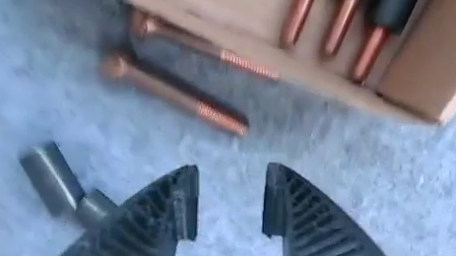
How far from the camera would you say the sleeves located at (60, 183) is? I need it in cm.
22.3cm
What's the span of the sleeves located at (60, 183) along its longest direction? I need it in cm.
3.7cm
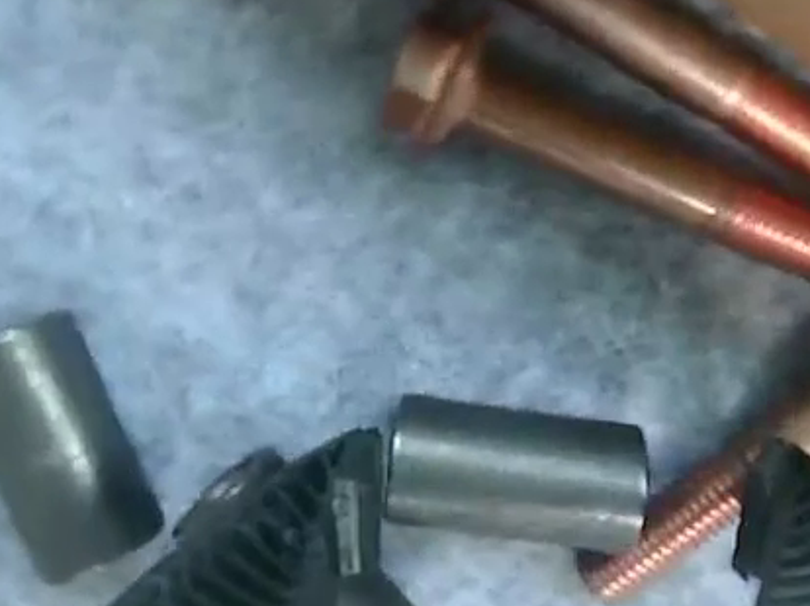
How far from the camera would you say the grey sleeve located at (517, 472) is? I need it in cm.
11.0cm
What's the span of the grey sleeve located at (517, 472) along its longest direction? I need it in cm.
3.3cm
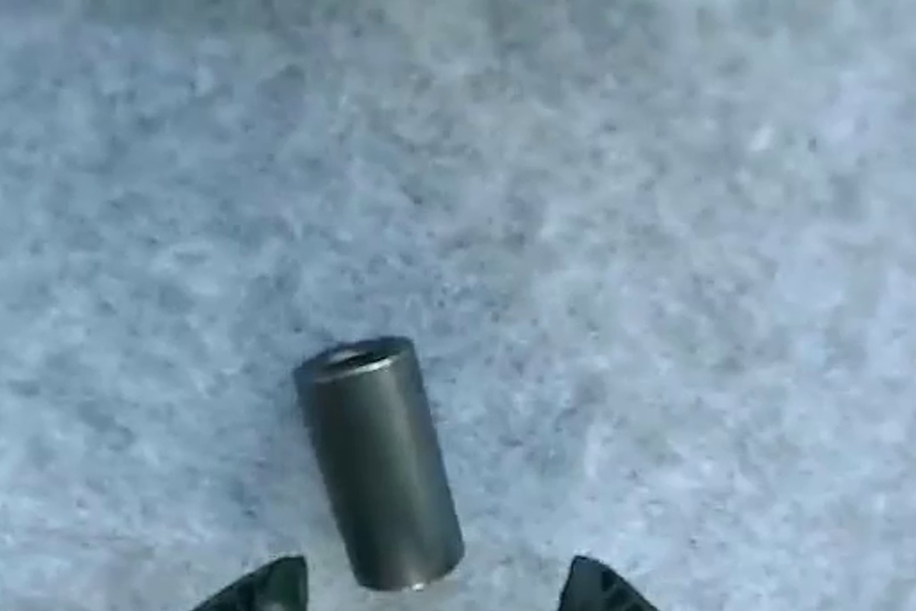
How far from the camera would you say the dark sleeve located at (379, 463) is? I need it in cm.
11.7cm
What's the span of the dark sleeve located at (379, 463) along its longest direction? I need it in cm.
3.8cm
